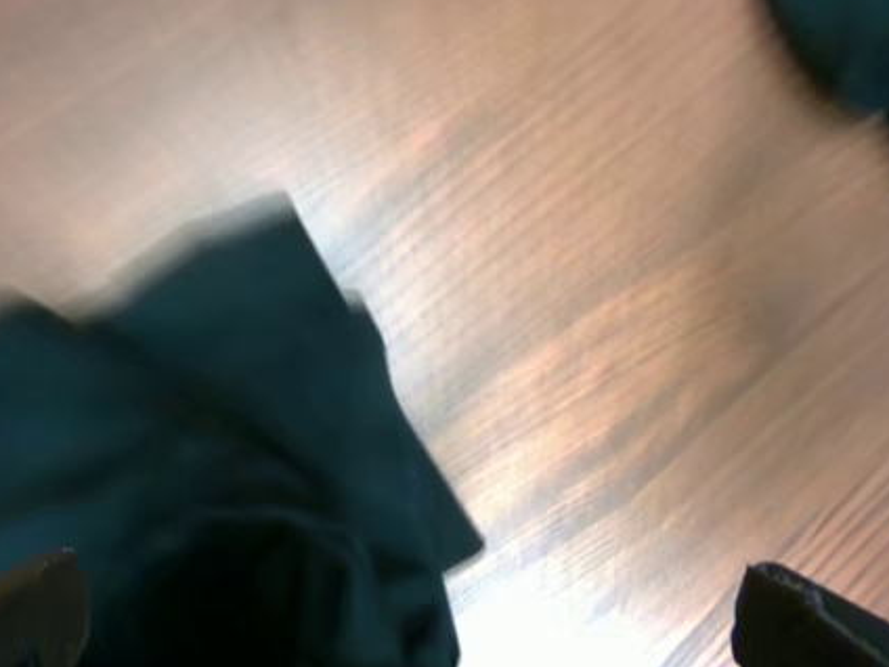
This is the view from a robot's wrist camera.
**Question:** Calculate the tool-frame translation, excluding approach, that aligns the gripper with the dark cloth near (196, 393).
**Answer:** Left: 3.7 inches and down: 3.0 inches.

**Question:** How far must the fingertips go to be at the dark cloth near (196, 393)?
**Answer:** About 8.7 inches.

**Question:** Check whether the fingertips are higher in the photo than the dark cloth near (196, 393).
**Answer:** No.

